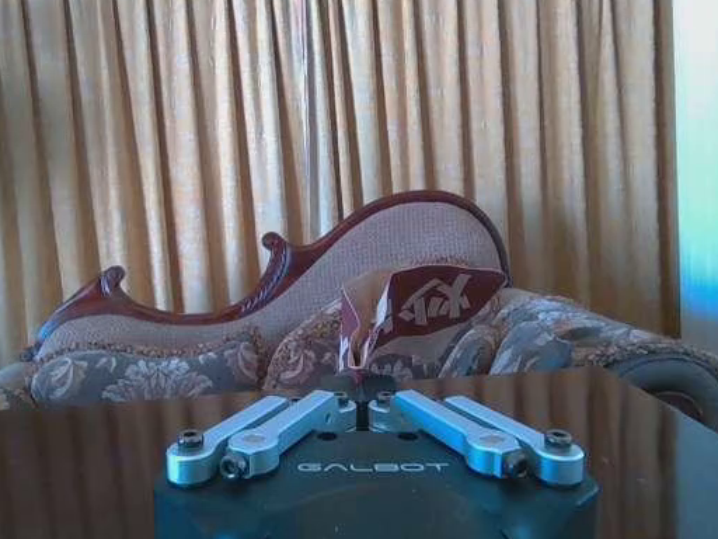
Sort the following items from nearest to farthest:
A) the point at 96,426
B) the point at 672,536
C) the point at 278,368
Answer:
the point at 672,536 → the point at 96,426 → the point at 278,368

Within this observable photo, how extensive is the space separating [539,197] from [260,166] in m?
1.252

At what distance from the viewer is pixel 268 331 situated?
182.3 centimetres

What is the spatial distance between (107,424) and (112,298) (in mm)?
1357

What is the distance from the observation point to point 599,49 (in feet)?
8.142

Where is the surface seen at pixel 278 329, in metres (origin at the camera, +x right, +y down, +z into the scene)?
(-0.269, 0.198, 1.820)

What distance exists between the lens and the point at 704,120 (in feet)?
6.416

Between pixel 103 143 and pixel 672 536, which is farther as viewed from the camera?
pixel 103 143

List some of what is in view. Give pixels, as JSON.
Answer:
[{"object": "wrapper", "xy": [411, 303]}]

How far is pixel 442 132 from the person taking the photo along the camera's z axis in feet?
8.065

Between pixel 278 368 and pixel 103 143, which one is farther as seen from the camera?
pixel 103 143

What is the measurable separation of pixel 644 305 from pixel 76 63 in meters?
2.740

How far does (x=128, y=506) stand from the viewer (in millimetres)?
457

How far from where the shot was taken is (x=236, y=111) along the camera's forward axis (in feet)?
7.656

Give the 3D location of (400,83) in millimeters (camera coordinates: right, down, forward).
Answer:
(181, -822, 2419)

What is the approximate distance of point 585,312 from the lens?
4.855 feet

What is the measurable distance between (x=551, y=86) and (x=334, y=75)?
974mm

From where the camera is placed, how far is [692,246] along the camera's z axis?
2086 millimetres
